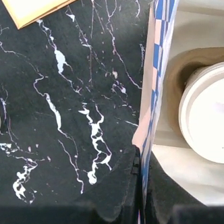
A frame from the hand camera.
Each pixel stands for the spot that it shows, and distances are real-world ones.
Operator: Between pixel (51, 88) and pixel (130, 82), what's the distance? Roughly is fine.
Robot: Approx. 10 centimeters.
Operator: distance from camera to pixel (174, 98)? Roughly is fine.
Robot: Approx. 32 centimeters.
Operator: What's the length of the vector from pixel (134, 171) to pixel (48, 40)? Roughly is fine.
Robot: Approx. 29 centimeters.
Operator: 20 centimeters — is pixel (47, 131) closer than that to the camera? Answer yes or no.
Robot: No.
Operator: What's the depth to pixel (51, 88)? Roughly is fine.
Robot: Approx. 38 centimeters.
Operator: Need depth of pixel (134, 171) from the camera. Roughly is fine.
Robot: Approx. 11 centimeters.
Operator: Checking: how far is pixel (27, 114) from my camera right now? Roughly is fine.
Robot: Approx. 39 centimeters.
Operator: is pixel (130, 82) closer than 80 centimeters to the camera
Answer yes or no.
Robot: Yes.
